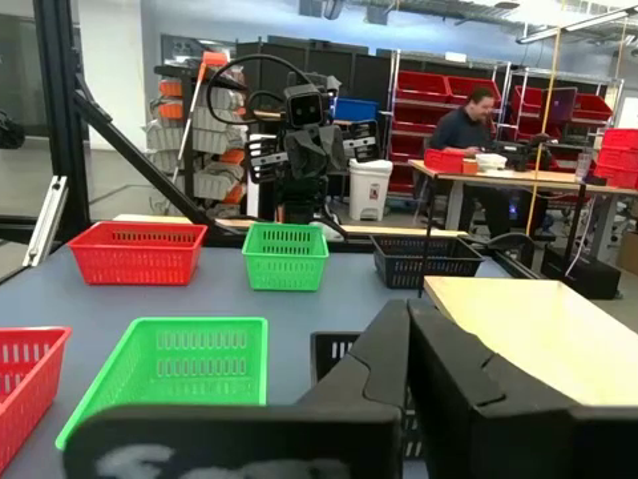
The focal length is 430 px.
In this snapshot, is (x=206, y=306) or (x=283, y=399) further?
(x=206, y=306)

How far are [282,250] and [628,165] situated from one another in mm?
2593

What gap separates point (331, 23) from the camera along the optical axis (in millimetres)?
4559

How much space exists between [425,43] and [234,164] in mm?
2871

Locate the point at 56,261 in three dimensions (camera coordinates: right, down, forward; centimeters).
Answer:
(-35.5, 3.0, 62.2)

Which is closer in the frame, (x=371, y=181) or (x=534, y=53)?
(x=371, y=181)

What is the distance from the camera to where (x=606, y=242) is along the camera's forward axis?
2884 mm

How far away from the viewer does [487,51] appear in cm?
451.2

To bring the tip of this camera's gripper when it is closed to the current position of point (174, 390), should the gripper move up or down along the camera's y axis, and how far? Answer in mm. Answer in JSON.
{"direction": "down", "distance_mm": 108}

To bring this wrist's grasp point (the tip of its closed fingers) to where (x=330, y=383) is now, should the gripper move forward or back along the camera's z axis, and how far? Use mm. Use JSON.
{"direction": "back", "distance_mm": 44}

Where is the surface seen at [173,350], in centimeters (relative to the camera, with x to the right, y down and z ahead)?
(-12.2, 9.5, 37.9)

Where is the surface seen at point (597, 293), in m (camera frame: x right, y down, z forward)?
(1.774, 0.343, 2.563)

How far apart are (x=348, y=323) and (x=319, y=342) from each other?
125 millimetres

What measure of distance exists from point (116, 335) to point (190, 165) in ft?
7.38

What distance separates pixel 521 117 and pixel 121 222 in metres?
4.24

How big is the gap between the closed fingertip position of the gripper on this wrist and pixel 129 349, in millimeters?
304

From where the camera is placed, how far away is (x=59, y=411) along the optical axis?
1.138 ft

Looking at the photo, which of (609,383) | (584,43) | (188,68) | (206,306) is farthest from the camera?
(584,43)

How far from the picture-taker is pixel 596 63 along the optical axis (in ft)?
14.07

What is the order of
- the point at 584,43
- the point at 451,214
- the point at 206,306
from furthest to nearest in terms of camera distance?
the point at 584,43 → the point at 451,214 → the point at 206,306

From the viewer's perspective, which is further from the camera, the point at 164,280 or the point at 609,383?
the point at 164,280

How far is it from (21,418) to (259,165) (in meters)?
0.37

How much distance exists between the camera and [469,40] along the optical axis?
14.813ft

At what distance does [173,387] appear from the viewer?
1.229 ft

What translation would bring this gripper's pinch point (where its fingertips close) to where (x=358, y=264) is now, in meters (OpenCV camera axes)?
(0.042, 0.020, 0.574)

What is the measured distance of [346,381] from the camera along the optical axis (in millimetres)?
64

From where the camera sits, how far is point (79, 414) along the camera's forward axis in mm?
263
